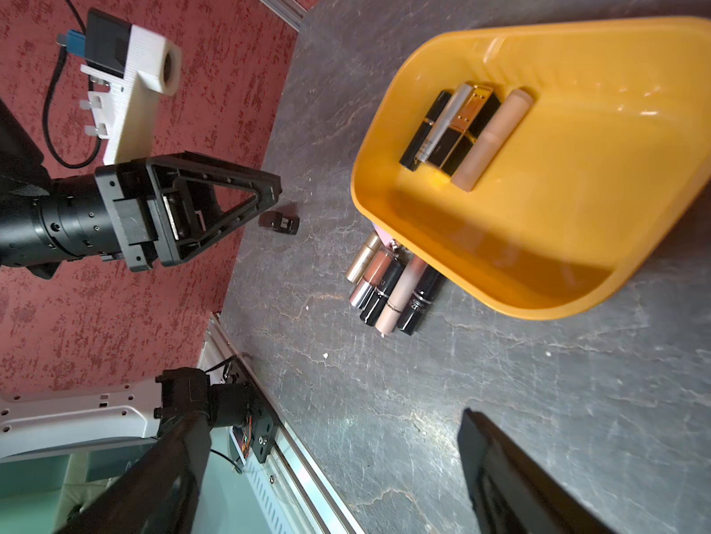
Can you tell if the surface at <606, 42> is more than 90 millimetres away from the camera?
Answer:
Yes.
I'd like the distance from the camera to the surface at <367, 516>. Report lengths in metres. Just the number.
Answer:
0.315
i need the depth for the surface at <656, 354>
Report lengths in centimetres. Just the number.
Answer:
19.6
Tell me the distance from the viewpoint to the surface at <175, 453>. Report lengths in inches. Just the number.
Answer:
2.9
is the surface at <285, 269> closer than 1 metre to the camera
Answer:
Yes.
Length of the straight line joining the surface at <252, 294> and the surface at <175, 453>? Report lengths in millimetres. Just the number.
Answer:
556
